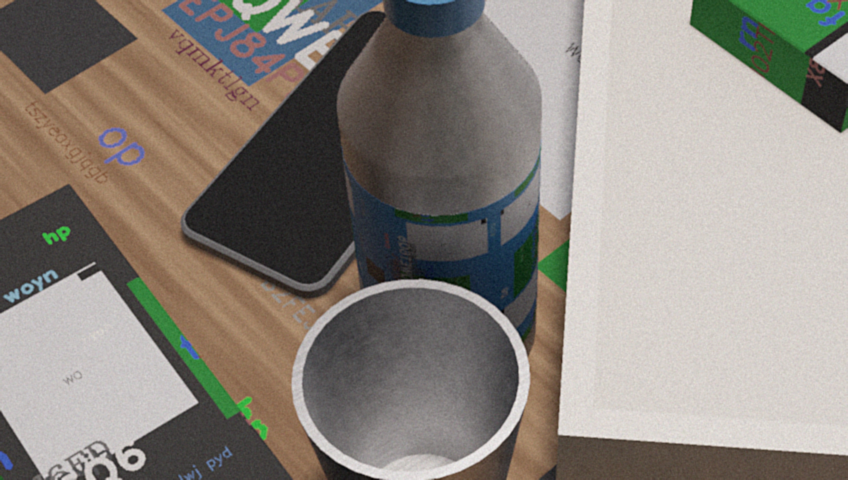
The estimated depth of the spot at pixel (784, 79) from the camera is 62.8 cm.
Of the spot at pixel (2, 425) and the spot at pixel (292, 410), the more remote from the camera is the spot at pixel (292, 410).
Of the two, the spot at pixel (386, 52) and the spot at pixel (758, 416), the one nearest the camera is the spot at pixel (386, 52).
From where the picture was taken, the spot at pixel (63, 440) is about 46.8 cm away.
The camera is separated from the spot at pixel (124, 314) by 49.7 cm.
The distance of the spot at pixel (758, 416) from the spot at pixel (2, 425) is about 26.0 cm.
